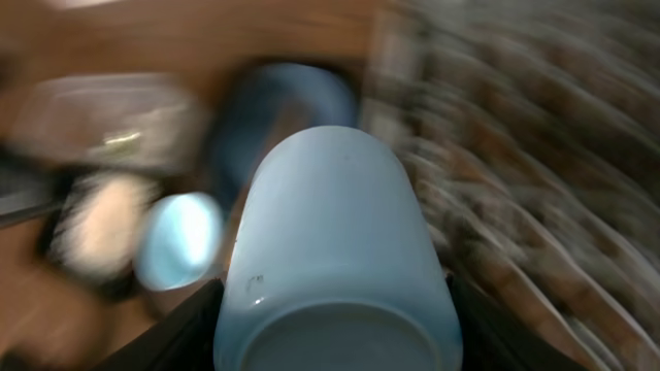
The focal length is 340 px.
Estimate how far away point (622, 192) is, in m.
0.27
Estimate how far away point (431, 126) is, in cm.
36.4
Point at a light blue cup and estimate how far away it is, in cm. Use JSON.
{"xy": [337, 304], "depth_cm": 6.7}
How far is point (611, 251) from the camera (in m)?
0.27
